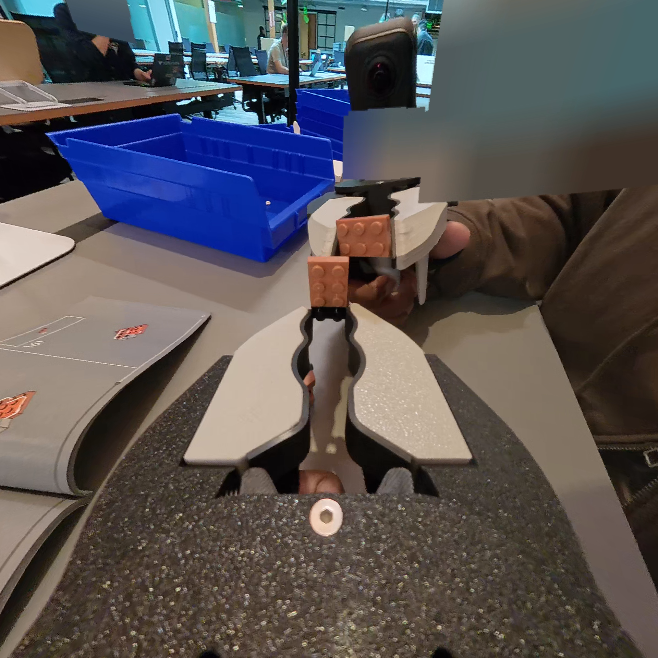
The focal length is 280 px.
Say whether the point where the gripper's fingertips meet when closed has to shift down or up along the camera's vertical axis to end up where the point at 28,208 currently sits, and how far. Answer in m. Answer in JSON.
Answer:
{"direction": "up", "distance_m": 0.170}

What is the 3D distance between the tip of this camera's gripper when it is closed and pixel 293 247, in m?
0.265

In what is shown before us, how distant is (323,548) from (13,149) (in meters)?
2.397

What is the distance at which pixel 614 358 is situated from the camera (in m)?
0.208

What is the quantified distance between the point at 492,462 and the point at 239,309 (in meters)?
0.264

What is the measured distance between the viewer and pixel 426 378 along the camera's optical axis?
0.279 ft

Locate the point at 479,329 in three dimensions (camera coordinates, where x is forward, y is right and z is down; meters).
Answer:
(0.289, 0.158, 0.000)

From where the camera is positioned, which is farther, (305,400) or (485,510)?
(305,400)

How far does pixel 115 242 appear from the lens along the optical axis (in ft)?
1.185

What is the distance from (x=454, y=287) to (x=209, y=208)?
288 millimetres

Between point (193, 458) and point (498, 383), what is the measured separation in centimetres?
25.3

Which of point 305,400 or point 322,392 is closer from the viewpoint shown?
point 305,400

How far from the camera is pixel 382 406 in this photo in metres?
0.076

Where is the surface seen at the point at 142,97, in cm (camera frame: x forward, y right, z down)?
(167.5, -113.2, -140.2)

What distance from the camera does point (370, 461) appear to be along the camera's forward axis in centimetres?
7.2

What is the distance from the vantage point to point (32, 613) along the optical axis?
128 mm

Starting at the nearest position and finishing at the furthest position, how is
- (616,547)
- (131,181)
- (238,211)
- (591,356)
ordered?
(616,547)
(591,356)
(238,211)
(131,181)

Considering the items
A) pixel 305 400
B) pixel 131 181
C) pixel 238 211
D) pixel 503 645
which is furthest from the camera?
pixel 131 181

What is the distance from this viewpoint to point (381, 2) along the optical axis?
15.020 ft

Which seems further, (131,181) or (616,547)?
(131,181)

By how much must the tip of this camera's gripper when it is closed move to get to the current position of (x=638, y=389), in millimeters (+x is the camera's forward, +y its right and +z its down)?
(51, 219, 52)

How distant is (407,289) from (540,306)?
0.208 metres

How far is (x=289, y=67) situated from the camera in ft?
4.030

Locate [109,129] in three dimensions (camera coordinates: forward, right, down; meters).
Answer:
(0.382, -0.303, -0.276)

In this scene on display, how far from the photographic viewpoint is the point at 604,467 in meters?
0.195

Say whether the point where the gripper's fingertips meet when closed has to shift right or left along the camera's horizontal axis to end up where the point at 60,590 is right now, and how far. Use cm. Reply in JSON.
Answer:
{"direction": "left", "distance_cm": 4.3}
